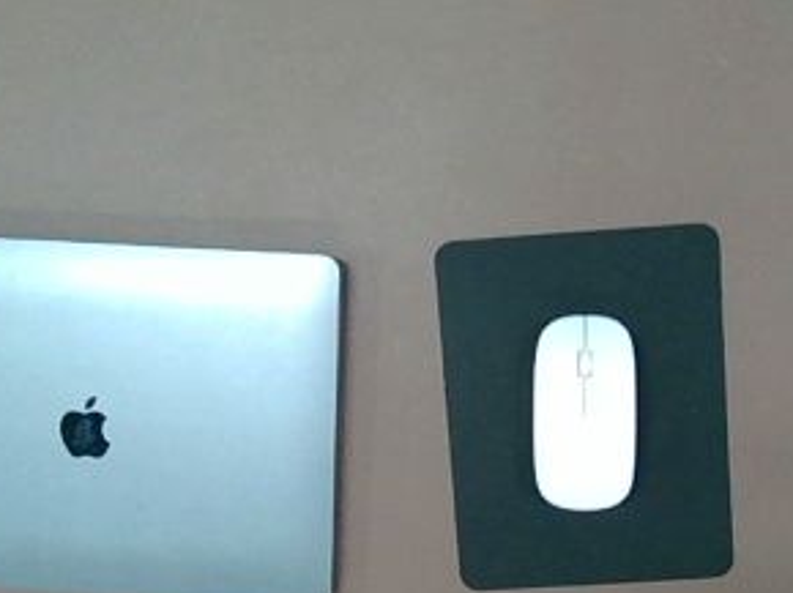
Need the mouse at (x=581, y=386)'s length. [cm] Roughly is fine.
11
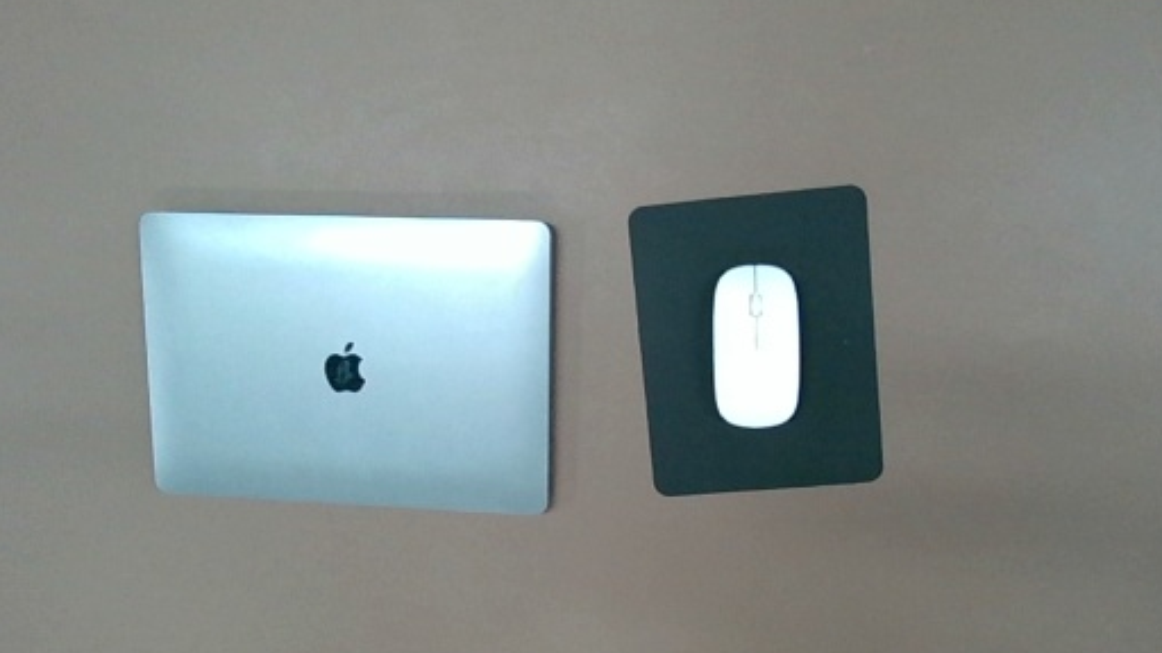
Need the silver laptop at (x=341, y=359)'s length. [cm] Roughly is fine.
30
